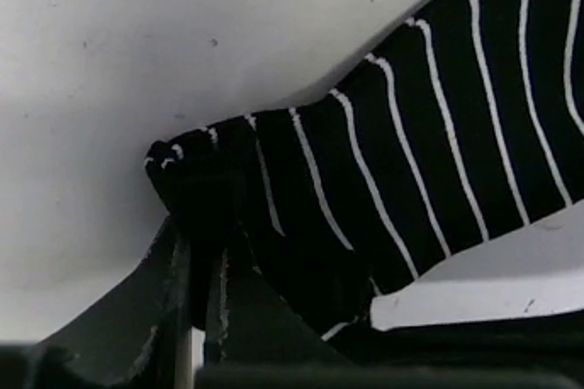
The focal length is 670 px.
**How far do the fingertips need to slide left or right to match up with the black striped sock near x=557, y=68?
1) right: 8.3 centimetres
2) left: 8.3 centimetres**
1) right: 8.3 centimetres

